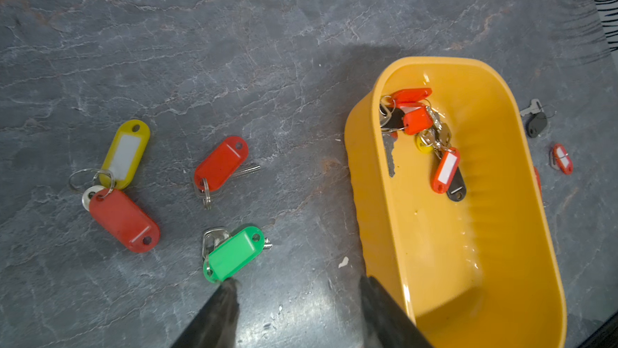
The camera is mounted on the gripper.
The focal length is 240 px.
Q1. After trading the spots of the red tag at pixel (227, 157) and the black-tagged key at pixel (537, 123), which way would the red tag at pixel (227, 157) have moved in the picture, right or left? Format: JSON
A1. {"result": "right"}

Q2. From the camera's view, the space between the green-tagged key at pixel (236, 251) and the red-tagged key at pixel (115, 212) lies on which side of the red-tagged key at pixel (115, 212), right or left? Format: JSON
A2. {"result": "right"}

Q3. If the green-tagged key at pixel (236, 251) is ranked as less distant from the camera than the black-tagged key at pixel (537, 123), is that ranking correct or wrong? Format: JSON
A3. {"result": "correct"}

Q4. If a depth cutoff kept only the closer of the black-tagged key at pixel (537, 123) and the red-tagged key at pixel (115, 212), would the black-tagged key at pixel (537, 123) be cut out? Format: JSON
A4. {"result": "yes"}

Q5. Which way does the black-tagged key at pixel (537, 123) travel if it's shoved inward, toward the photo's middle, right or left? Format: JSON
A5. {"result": "left"}

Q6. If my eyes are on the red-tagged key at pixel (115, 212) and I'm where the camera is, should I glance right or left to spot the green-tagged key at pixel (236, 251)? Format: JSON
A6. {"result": "right"}

